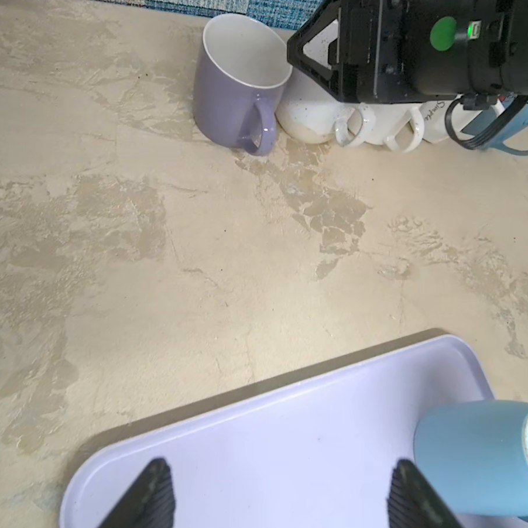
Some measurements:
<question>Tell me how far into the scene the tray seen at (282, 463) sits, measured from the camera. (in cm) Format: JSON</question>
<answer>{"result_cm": 30.7}</answer>
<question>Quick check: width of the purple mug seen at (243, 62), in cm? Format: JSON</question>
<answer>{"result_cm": 8.0}</answer>
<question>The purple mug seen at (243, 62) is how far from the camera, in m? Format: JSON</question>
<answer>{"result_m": 0.413}</answer>
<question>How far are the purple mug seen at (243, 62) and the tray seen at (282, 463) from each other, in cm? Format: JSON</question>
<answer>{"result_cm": 35.9}</answer>
